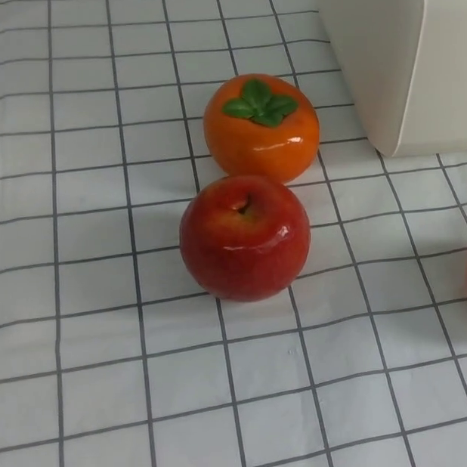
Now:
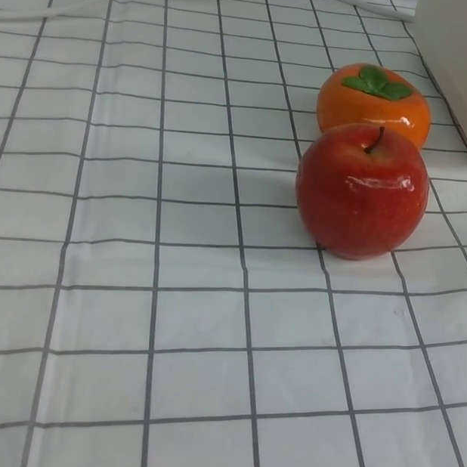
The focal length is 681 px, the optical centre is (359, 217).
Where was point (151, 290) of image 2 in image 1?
[55, 373]
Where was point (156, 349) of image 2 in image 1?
[64, 436]
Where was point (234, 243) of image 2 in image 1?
[132, 302]
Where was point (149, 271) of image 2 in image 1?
[52, 352]
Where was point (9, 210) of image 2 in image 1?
out of view
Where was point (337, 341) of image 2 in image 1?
[232, 396]
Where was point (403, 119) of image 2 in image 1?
[290, 140]
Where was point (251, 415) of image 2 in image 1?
out of view
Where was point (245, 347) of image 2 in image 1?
[145, 420]
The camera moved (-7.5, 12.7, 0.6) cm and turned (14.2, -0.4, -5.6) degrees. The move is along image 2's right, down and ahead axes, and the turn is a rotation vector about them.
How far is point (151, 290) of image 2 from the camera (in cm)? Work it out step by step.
In image 1: (55, 373)
Lens distortion: small
With the camera's turn undone = (55, 373) rotated by (-14.2, 0.4, 5.6) degrees = (11, 530)
Disparity in y = 530 − 290 = 240 px
Pixels from centre = 530 − 217 = 313 px
Depth = (focal length × move down − pixels from centre × move ahead) ÷ disparity = (681 × 12.7 − 313 × 0.6) ÷ 240 = (8648.7 − 187.8) ÷ 240 = 8460.9 ÷ 240 = 35.3 cm
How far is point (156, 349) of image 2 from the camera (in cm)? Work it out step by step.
In image 1: (64, 436)
Lens distortion: small
With the camera's turn undone = (64, 436) rotated by (-14.2, 0.4, 5.6) degrees = (5, 606)
Disparity in y = 606 − 349 = 257 px
Pixels from centre = 606 − 217 = 389 px
Depth = (focal length × move down − pixels from centre × move ahead) ÷ disparity = (681 × 12.7 − 389 × 0.6) ÷ 257 = (8648.7 − 233.4) ÷ 257 = 8415.3 ÷ 257 = 32.7 cm
